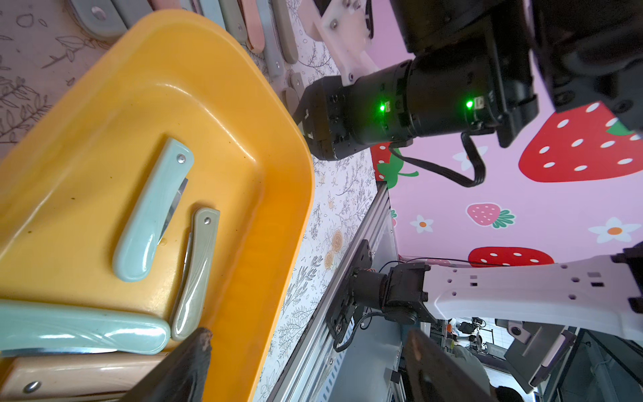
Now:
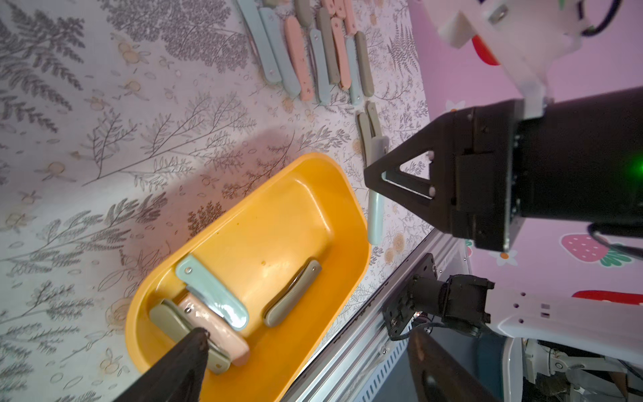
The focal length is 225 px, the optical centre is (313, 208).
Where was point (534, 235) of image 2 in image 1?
[447, 205]
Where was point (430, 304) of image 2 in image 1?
[371, 300]
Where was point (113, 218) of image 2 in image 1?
out of view
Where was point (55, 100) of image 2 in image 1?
out of view
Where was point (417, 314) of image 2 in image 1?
[358, 309]
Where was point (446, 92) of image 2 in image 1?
[374, 58]
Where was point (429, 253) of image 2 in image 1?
[364, 239]
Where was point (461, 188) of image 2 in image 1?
moved
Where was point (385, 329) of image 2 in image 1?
[330, 338]
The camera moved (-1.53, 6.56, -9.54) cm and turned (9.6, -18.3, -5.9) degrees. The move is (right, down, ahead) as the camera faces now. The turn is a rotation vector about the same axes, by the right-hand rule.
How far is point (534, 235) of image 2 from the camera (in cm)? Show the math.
In image 1: (447, 205)
Lens distortion: small
Without the rotation = (447, 205) rotated by (-9.6, 18.3, 5.9) degrees = (574, 272)
Shift in x = 574 - 534 = 40 px
Pixels from centre = 574 - 313 = 261 px
Depth = (focal length * move right - pixels from centre * move ahead) / shift = (225 * (-1.53) - 261 * (-9.54)) / 40 = (-344.25 - (-2489.94)) / 40 = 2145.69 / 40 = 53.6 cm
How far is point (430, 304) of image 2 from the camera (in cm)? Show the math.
In image 1: (371, 300)
Lens distortion: small
Without the rotation = (371, 300) rotated by (-9.6, 18.3, 5.9) degrees = (453, 378)
Shift in y = 378 - 304 = 74 px
Pixels from centre = 378 - 208 = 170 px
Depth = (focal length * move down - pixels from centre * move ahead) / shift = (225 * 6.56 - 170 * (-9.54)) / 74 = (1476 - (-1621.8)) / 74 = 3097.8 / 74 = 41.9 cm
